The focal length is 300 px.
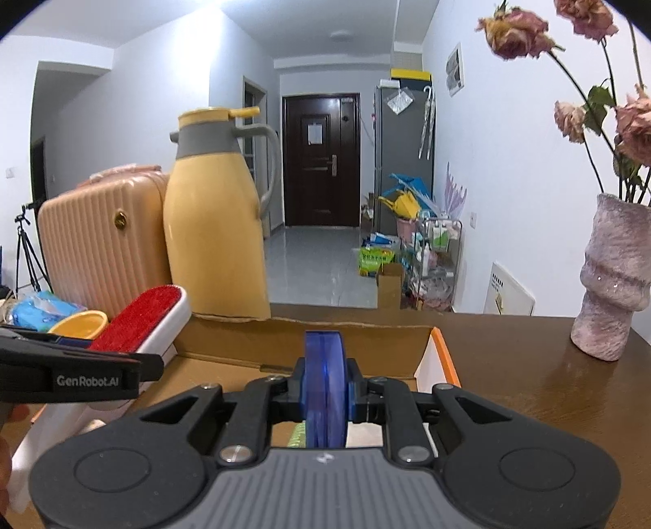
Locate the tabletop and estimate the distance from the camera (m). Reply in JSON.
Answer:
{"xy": [529, 387], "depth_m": 0.296}

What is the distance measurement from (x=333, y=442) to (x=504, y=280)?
1277mm

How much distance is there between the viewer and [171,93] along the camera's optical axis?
2095 mm

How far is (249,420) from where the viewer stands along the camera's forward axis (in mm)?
70

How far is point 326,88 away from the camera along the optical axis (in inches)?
149.07

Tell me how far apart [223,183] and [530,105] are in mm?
1147

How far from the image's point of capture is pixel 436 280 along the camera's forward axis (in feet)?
6.338

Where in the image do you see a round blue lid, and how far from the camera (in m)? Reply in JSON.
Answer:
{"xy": [324, 387], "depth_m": 0.105}

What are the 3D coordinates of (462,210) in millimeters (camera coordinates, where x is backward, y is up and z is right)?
(-1759, 535, 870)

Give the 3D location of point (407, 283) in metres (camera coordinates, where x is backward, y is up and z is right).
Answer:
(-2.197, 0.083, 0.597)

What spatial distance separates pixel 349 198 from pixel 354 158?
0.621 metres

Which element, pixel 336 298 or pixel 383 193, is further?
pixel 383 193

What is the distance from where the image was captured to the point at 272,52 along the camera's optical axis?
10.440ft

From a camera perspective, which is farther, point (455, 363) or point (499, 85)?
point (499, 85)

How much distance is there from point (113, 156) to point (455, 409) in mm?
3596

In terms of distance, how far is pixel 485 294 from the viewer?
138.9 centimetres

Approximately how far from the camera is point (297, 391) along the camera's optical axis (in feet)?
0.314

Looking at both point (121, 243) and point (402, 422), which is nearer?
point (402, 422)

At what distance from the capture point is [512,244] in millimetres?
1085
